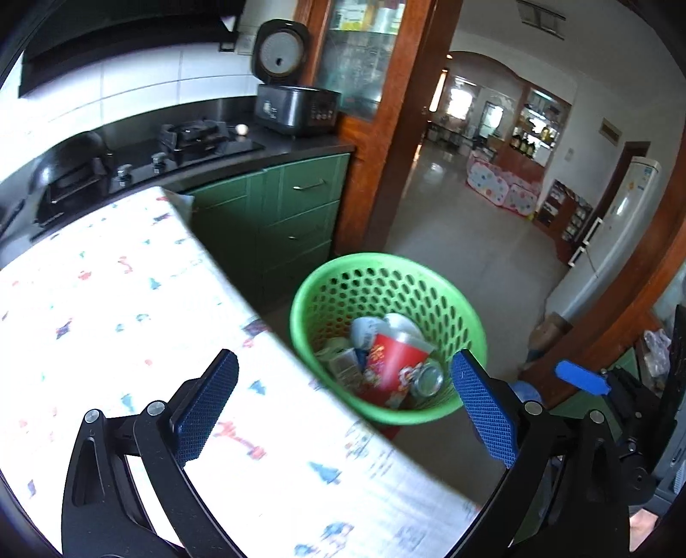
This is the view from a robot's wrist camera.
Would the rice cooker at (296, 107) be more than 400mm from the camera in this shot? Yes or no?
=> Yes.
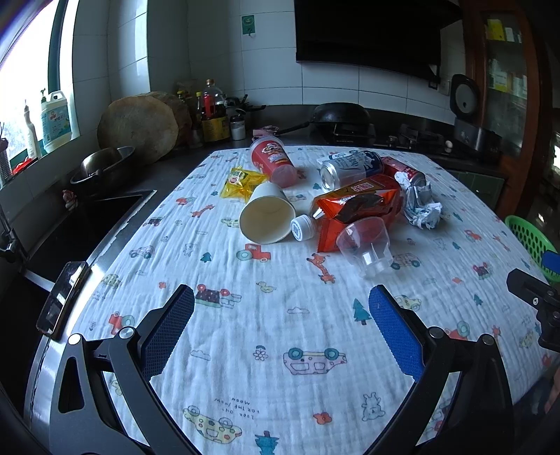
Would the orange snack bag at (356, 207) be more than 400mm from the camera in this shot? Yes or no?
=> No.
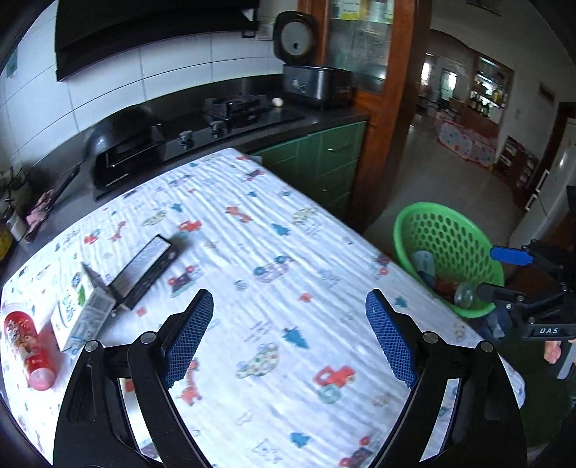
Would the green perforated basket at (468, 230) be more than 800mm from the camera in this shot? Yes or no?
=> No.
